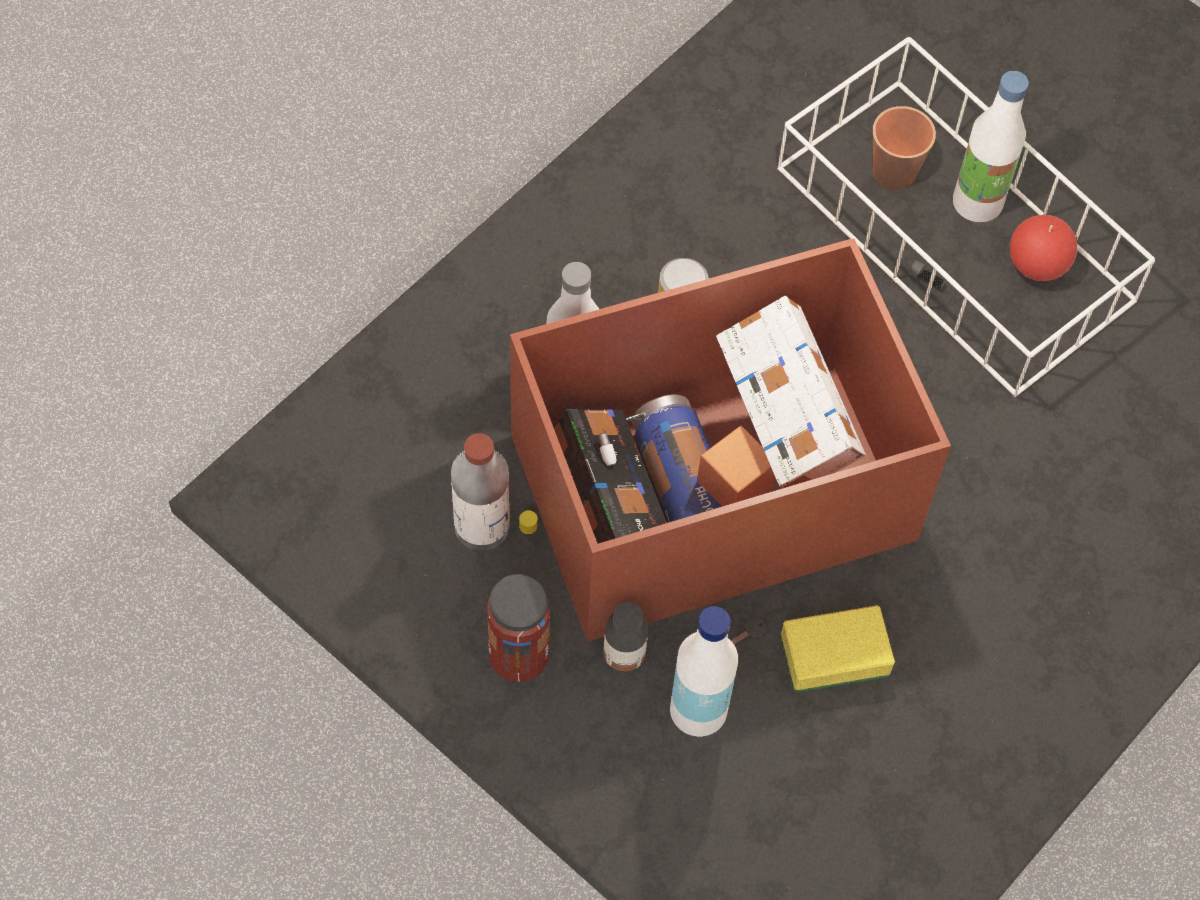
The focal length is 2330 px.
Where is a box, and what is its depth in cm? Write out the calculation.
Location: (790, 394)
Edge pixels: (753, 314), (824, 475)
Size in pixels = √((824 − 753)² + (475 − 314)²) = 176 px
True size ≈ 19.2 cm
Distance from the camera = focal length × true size ÷ size in pixels = 2330 × 19.2 ÷ 176 = 254.2 cm
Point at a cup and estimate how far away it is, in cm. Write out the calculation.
Location: (900, 146)
Edge pixels: (904, 106), (904, 188)
Size in pixels = 188 − 106 = 82 px
True size ≈ 9.5 cm
Distance from the camera = focal length × true size ÷ size in pixels = 2330 × 9.5 ÷ 82 = 269.9 cm
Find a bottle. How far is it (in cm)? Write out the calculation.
Location: (480, 494)
Edge pixels: (452, 492), (508, 492)
Size in pixels = 508 − 452 = 56 px
True size ≈ 5.8 cm
Distance from the camera = focal length × true size ÷ size in pixels = 2330 × 5.8 ÷ 56 = 241.3 cm
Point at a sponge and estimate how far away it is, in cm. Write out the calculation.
Location: (837, 648)
Edge pixels: (786, 657), (888, 640)
Size in pixels = √((888 − 786)² + (657 − 640)²) = 103 px
True size ≈ 11.0 cm
Distance from the camera = focal length × true size ÷ size in pixels = 2330 × 11.0 ÷ 103 = 248.8 cm
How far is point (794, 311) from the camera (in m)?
2.427
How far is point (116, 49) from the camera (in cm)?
390.0
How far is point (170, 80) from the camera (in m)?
3.874
